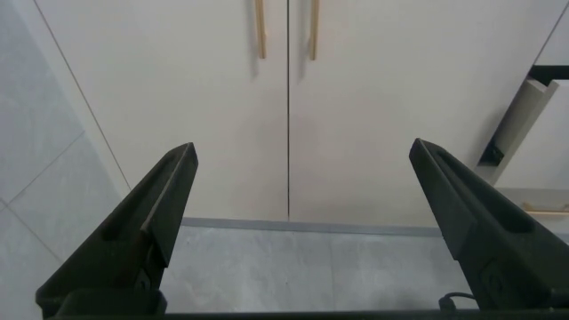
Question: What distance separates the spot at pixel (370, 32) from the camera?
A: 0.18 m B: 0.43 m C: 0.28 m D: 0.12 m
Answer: B

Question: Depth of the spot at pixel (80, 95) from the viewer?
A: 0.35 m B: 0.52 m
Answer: B

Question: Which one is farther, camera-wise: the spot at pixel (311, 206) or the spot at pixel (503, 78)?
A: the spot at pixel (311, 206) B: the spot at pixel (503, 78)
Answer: A

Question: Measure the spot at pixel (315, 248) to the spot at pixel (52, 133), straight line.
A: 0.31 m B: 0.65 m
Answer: B

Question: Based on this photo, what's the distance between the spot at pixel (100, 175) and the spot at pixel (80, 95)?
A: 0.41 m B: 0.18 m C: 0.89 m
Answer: B

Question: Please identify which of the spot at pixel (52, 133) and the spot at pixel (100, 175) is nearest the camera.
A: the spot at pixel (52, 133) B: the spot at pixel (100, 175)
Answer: A

